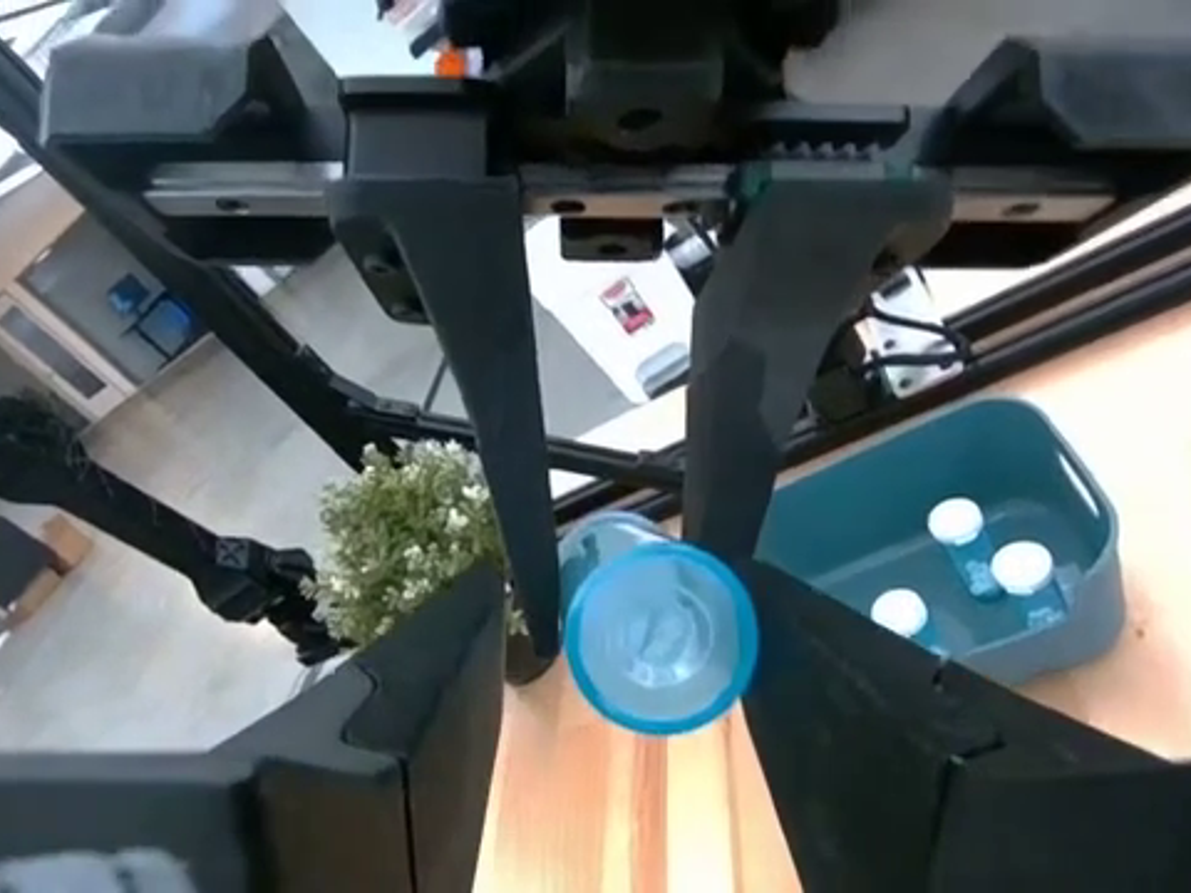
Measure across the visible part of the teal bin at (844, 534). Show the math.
Actual span ≈ 16.2 cm
Opposite edges: (848, 460), (1123, 597)
Span in pixels = √((1123 − 848)² + (597 − 460)²) = 307 px
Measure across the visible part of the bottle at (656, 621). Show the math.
Actual span ≈ 2.2 cm
Opposite edges: (563, 627), (754, 616)
Span in pixels = √((754 − 563)² + (627 − 616)²) = 191 px
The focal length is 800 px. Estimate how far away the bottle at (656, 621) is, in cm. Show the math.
Distance from the camera = focal length × actual span ÷ span in pixels = 800 × 2.2 ÷ 191 = 9.2 cm
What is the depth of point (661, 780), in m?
0.511
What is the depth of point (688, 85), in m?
0.115
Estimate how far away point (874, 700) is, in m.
0.068
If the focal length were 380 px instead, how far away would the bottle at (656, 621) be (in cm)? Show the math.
Distance from the camera = focal length × actual span ÷ span in pixels = 380 × 2.2 ÷ 191 = 4.4 cm
